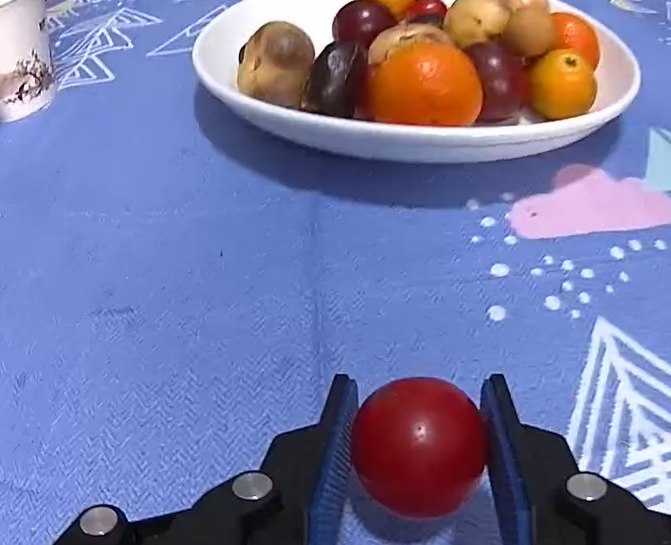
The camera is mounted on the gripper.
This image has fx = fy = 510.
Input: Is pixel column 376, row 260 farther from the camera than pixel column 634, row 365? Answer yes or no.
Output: Yes.
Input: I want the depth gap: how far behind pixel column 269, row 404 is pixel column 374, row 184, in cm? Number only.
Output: 7.0
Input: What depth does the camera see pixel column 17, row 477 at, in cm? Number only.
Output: 13.3
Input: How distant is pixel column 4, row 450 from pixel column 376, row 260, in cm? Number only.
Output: 15.4
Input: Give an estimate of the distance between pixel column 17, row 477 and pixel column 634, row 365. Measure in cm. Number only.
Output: 21.2
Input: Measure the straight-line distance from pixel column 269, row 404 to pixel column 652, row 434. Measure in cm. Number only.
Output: 12.3
